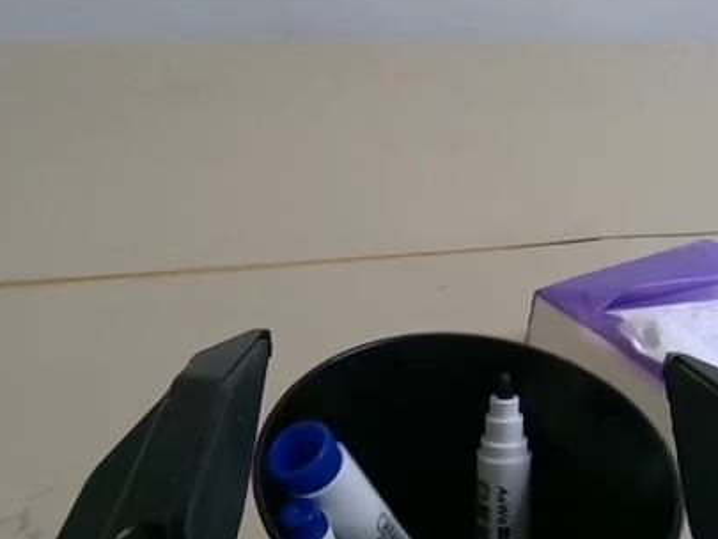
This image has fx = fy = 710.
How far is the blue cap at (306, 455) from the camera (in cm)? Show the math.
Real size ≈ 1.1 cm
Edge pixels: (279, 483), (329, 433)
Apparent size = √((329 − 279)² + (483 − 433)²) = 71 px
Distance = focal length × real size / apparent size = 710 × 1.1 / 71 = 11.0 cm
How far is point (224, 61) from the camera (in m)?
0.761
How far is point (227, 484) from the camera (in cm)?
9.8
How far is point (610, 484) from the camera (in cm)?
13.9
